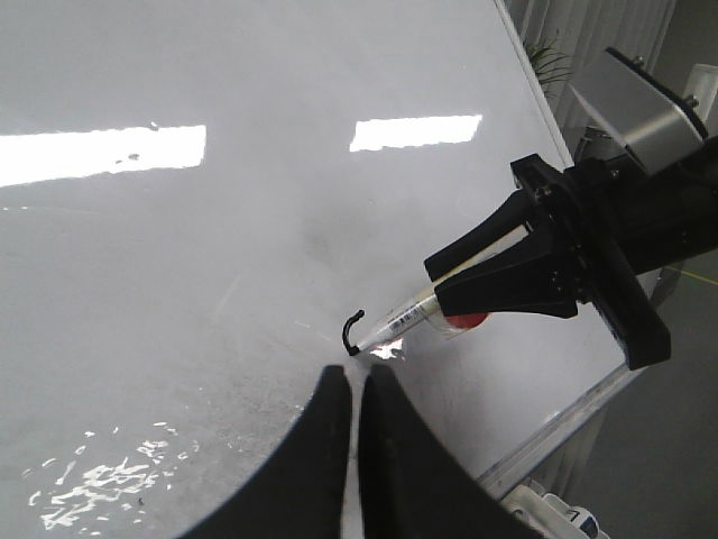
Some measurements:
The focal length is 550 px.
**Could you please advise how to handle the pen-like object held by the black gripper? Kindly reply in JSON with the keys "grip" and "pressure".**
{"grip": "hold it firmly by the barrel, away from the tip", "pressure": "press lightly to avoid damaging the tip"}

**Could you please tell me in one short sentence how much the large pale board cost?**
I'm sorry, but the photo can't show what the board cost.

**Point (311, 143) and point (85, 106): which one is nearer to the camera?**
point (85, 106)

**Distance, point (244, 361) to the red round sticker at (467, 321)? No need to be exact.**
5 in

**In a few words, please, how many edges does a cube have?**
Twelve edges

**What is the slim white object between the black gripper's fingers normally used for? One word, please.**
Writing

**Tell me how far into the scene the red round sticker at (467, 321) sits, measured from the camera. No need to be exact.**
13 in

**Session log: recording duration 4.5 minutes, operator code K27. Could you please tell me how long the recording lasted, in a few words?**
4.5 minutes

